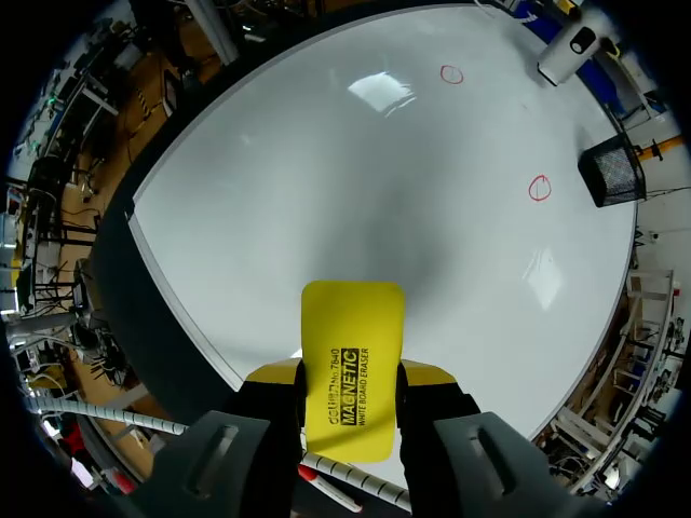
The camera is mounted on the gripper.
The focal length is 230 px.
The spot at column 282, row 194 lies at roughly 6.7 in from the camera.
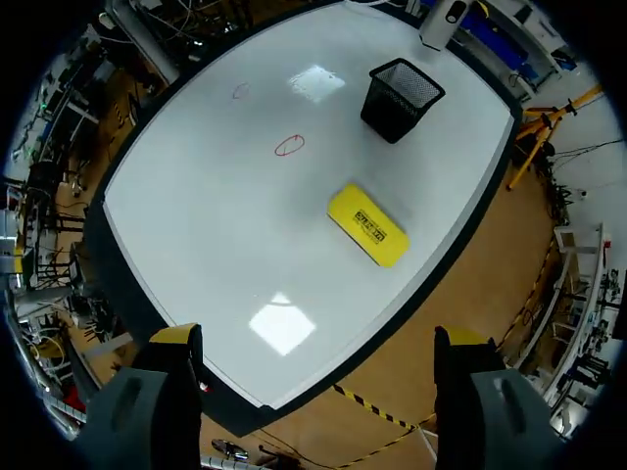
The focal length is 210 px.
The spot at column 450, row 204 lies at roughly 10.7 in from the camera.
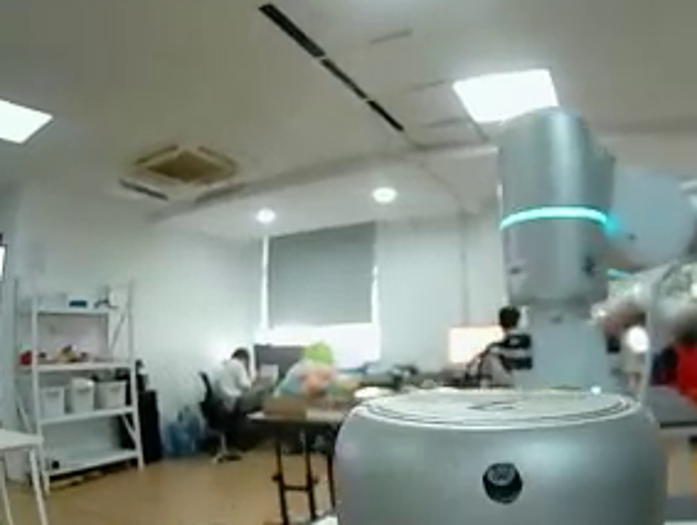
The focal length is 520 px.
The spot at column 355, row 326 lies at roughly 215.8 in from the camera.
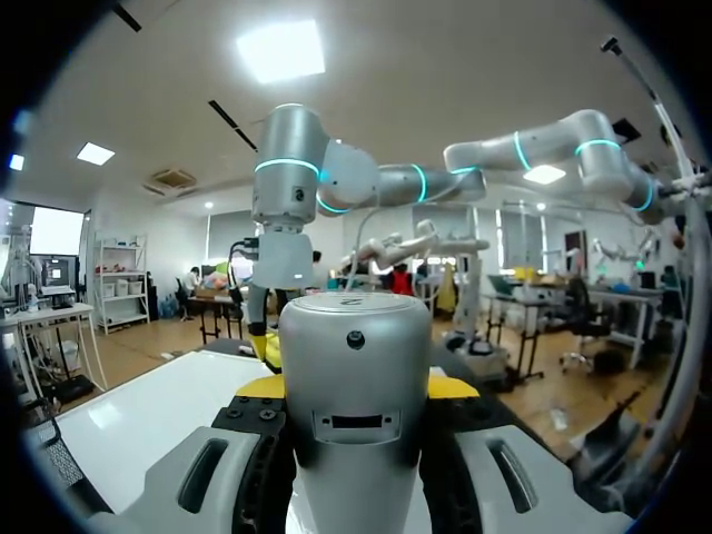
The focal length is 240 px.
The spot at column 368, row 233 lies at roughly 197.3 in from the camera.
